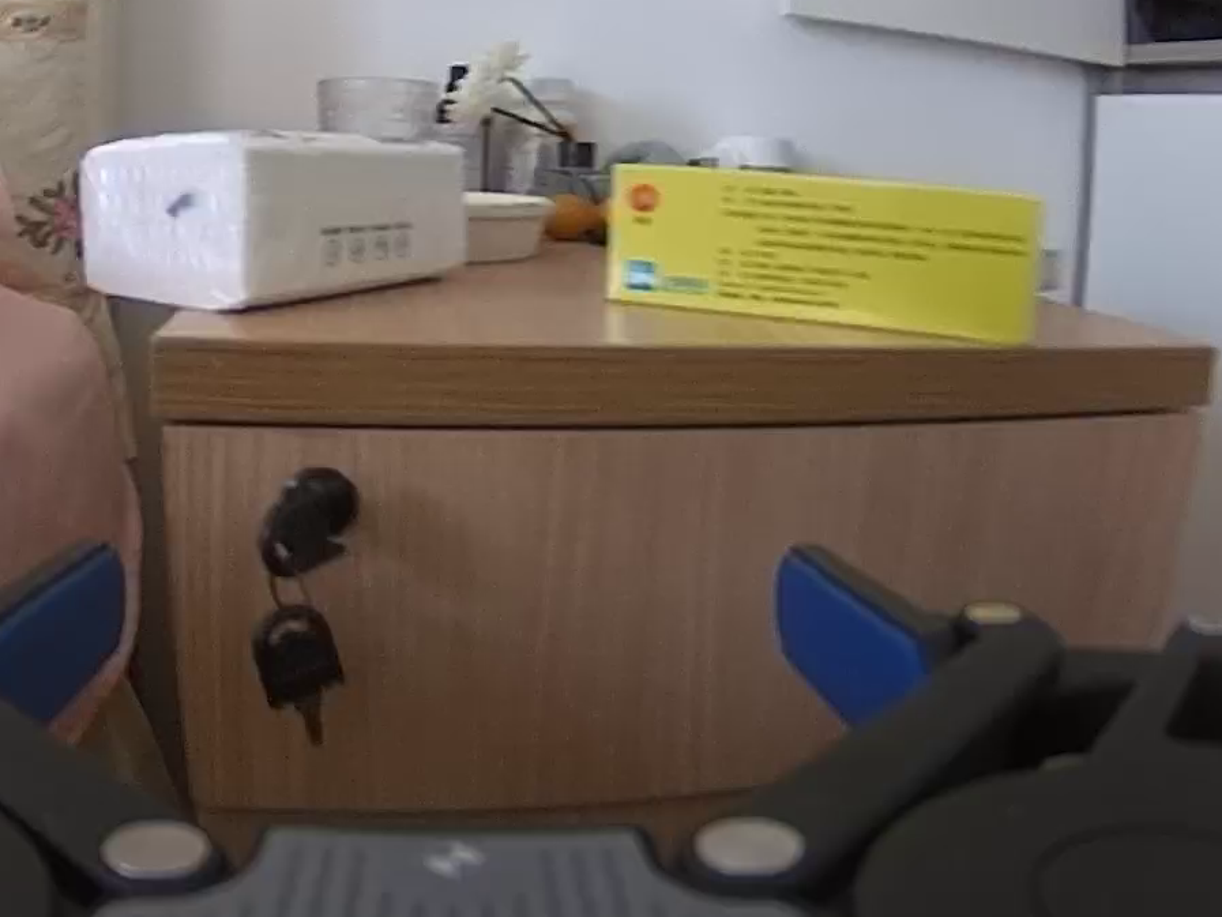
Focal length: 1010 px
camera range to the white tissue pack ... 32 cm
real distance the yellow box seen at [699, 237] to the white tissue pack seen at [222, 218] ... 17 cm
the yellow box distance to camera ... 36 cm
object width the white tissue pack ... 6 cm
estimated depth of the wooden nightstand ... 30 cm
